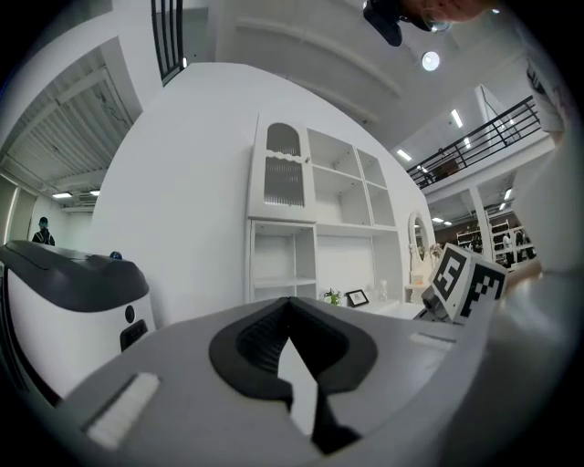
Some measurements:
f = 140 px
Operator: camera to the point at (359, 259) distance pls
No need to be exact. Write numbers in words.
Robot: thirty-nine inches
Operator: Please tell me whether the point at (379, 232) or the point at (269, 131) is farther from the camera.
Robot: the point at (379, 232)
Operator: Which is nearer in depth, the point at (191, 296) or the point at (359, 179)?
Robot: the point at (191, 296)
